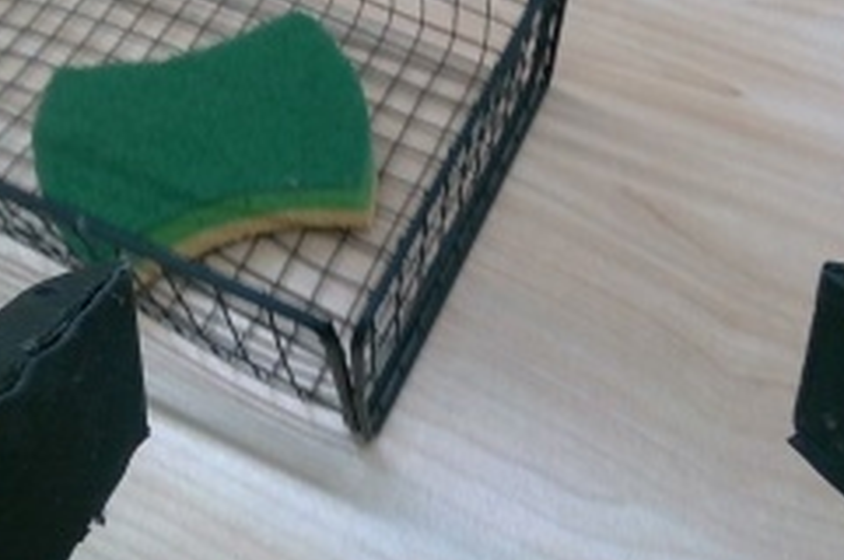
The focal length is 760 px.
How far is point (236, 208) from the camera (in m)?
0.222
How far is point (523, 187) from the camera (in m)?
0.252
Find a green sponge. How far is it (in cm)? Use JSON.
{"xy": [201, 148], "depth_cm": 22.7}
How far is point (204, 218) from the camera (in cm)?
22.1
